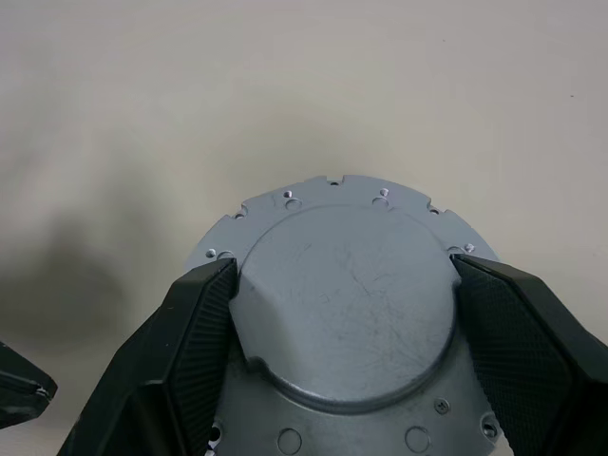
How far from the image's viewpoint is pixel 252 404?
0.264 ft

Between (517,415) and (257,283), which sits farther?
(257,283)

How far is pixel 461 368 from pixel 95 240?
5.40 inches

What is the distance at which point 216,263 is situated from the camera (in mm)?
92

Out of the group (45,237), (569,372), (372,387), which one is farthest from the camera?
(45,237)

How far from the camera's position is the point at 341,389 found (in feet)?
0.258

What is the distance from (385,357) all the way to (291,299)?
0.025m

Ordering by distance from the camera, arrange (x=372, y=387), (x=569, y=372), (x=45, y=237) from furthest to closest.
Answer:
(x=45, y=237), (x=372, y=387), (x=569, y=372)

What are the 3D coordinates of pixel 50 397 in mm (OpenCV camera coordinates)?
(-59, 40, 88)

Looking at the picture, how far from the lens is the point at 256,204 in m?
0.114

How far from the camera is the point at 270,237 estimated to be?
0.102 metres

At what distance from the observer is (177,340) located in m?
0.062

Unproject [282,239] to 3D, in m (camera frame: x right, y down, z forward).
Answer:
(-0.004, 0.003, 0.101)

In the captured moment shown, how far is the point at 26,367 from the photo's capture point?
8.7 centimetres

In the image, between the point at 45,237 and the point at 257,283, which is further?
the point at 45,237

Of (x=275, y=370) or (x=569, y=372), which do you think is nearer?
(x=569, y=372)

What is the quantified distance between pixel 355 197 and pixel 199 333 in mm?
64

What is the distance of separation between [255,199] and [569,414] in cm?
8.8

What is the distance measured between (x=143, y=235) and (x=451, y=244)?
114 mm

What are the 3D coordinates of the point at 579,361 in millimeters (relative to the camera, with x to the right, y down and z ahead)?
(43, 20, 57)

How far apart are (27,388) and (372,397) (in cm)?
7.9

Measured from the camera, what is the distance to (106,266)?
0.141m

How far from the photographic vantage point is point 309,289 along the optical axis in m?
0.093
